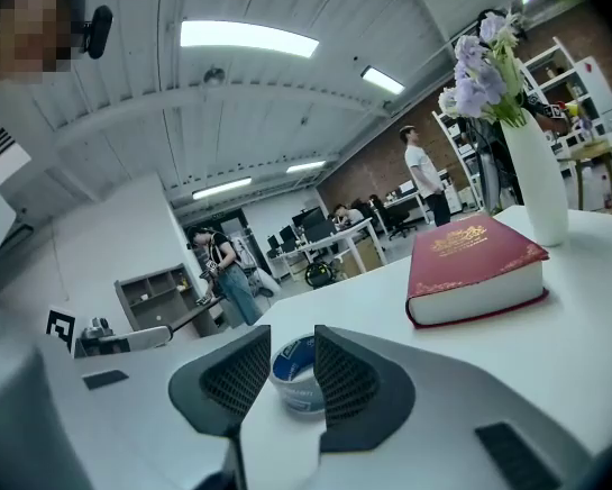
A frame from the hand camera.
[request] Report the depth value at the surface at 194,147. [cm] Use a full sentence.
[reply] The camera sees the surface at 194,147 at a depth of 205.1 centimetres.
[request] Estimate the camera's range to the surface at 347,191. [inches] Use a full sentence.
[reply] Relative to the camera, the surface at 347,191 sits at a depth of 195.6 inches.
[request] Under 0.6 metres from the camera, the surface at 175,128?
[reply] No
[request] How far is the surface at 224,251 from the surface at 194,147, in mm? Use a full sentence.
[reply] Taking depth into account, the surface at 224,251 and the surface at 194,147 are 1831 millimetres apart.
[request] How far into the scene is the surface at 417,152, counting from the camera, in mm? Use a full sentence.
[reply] The range from the camera to the surface at 417,152 is 1664 millimetres.
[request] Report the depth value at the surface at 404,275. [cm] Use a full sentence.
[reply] The camera sees the surface at 404,275 at a depth of 34.9 centimetres.
